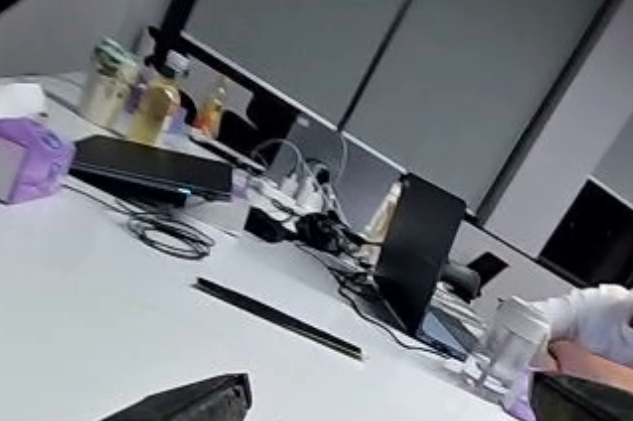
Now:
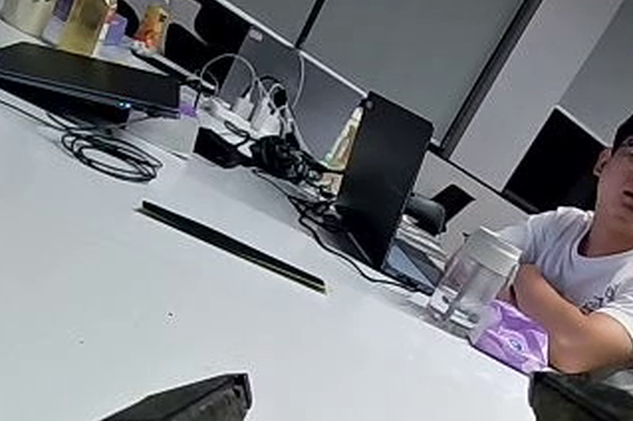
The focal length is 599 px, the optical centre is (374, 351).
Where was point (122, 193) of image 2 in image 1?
[178, 270]
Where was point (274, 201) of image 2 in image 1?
[315, 273]
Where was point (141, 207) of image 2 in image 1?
[196, 283]
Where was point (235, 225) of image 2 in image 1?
[278, 297]
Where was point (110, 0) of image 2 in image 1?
[173, 96]
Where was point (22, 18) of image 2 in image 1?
[96, 113]
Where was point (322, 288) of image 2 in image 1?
[359, 356]
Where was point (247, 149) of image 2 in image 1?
[291, 225]
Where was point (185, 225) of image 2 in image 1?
[234, 298]
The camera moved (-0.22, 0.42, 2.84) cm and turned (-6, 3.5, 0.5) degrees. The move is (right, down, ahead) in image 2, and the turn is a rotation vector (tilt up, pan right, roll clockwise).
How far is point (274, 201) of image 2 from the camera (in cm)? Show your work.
Same point in image 1: (315, 273)
Lens distortion: small
Without the rotation = (315, 273) rotated by (6, -3.5, -0.5) degrees = (275, 208)
Parallax in y = 208 − 201 = 7 px, too small to triangulate
Estimated depth ≈ 101.8 cm
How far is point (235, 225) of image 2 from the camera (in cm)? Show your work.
Same point in image 1: (278, 297)
Lens distortion: small
Without the rotation = (278, 297) rotated by (6, -3.5, -0.5) degrees = (237, 233)
Parallax in y = 233 − 225 = 8 px, too small to triangulate
Estimated depth ≈ 76.0 cm
